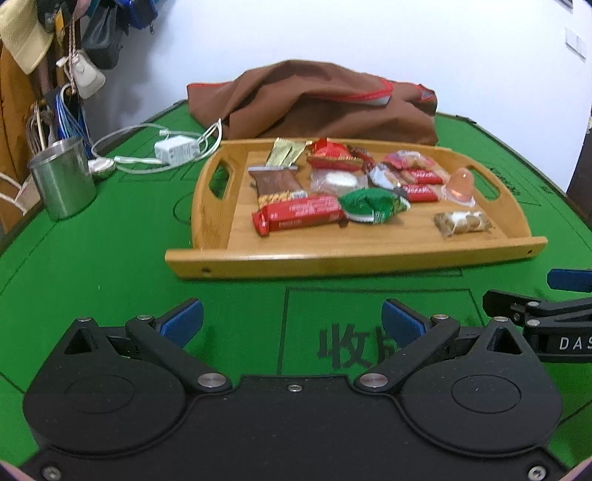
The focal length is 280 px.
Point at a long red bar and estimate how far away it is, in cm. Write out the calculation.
Position in the image: (298, 214)
Opposite edges: (252, 222), (340, 205)
Size in pixels = sqrt((340 - 252)^2 + (222 - 205)^2) = 90 px
Actual size ≈ 7.9 cm
Depth = focal length * actual size / size in pixels = 280 * 7.9 / 90 = 24.6 cm
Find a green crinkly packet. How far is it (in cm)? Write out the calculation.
Position in the image: (372, 205)
Opposite edges: (374, 187), (374, 224)
Size in pixels = 224 - 187 = 37 px
Actual size ≈ 3.4 cm
Depth = focal length * actual size / size in pixels = 280 * 3.4 / 37 = 25.7 cm
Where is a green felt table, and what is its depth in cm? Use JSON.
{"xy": [110, 259], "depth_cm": 22.4}
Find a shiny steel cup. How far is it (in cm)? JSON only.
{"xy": [63, 177], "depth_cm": 25.3}
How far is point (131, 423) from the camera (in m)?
0.04
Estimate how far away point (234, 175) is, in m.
0.31
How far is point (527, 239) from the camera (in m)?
0.21
